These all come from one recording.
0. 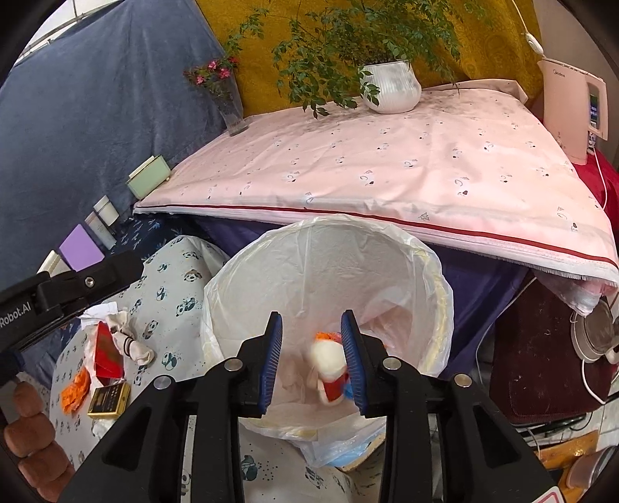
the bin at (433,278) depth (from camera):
191 mm
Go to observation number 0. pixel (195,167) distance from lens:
752 mm
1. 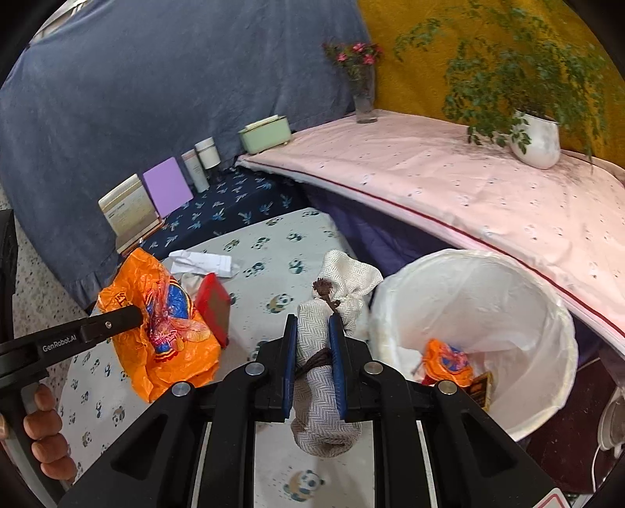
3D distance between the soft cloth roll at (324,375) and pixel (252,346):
199 mm
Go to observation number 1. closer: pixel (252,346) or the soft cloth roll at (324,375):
The soft cloth roll at (324,375)
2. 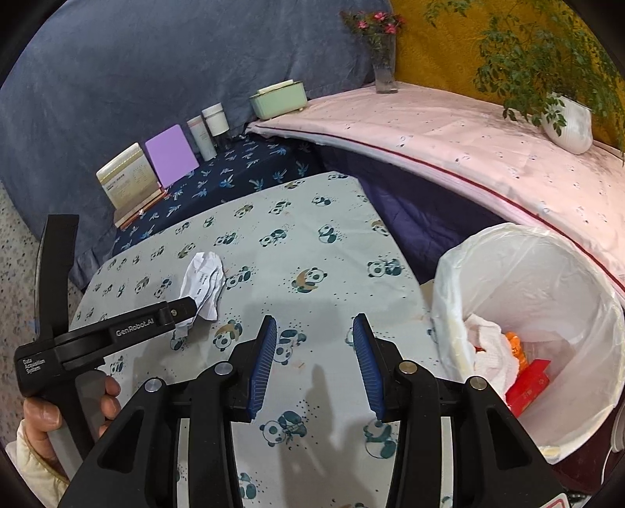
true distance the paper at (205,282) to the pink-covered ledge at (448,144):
404 mm
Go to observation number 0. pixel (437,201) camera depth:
223 mm
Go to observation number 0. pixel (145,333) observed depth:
288 mm
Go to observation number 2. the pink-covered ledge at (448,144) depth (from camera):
309 mm
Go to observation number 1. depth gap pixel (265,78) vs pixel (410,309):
504 mm
